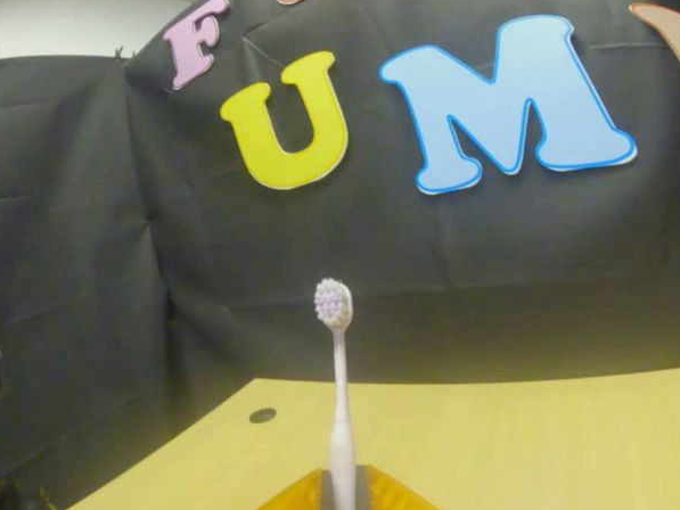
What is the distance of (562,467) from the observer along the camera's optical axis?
0.953 ft

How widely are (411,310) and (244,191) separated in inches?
18.76

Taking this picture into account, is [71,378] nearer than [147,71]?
Yes

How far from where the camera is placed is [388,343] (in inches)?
27.20

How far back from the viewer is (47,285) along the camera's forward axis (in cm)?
78.2

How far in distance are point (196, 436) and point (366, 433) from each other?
343mm

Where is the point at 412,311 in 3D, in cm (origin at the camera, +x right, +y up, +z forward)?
(13.4, -11.4, 64.9)

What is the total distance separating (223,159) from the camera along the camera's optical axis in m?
0.821

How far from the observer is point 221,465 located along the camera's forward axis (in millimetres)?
463

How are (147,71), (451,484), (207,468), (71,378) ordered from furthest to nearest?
(147,71)
(71,378)
(207,468)
(451,484)

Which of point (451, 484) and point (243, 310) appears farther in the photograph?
point (243, 310)

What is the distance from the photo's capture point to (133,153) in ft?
2.996

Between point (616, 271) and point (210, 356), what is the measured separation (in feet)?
3.128

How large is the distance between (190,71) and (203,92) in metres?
0.111

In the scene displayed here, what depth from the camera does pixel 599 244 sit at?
43.5 cm

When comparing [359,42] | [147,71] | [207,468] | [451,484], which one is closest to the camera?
[451,484]

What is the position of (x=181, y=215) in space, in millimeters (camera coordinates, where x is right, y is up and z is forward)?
(-406, 128, 883)

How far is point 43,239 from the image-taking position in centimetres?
79.5

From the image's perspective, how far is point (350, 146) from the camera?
0.667 metres

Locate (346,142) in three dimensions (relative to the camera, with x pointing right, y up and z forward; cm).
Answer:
(1.3, 24.4, 66.8)

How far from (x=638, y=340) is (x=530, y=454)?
277 millimetres

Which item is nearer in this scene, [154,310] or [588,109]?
[588,109]

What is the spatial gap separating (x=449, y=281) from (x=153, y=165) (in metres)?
0.832
